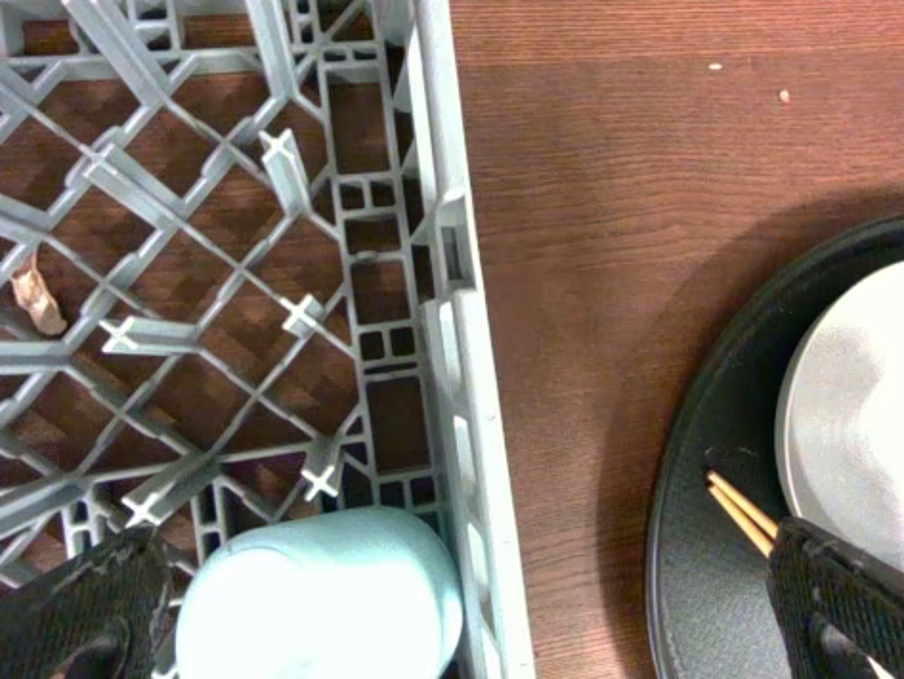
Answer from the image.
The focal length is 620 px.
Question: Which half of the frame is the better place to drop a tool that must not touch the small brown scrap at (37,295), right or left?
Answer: right

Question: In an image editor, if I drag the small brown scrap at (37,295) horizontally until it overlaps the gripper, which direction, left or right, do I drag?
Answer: right

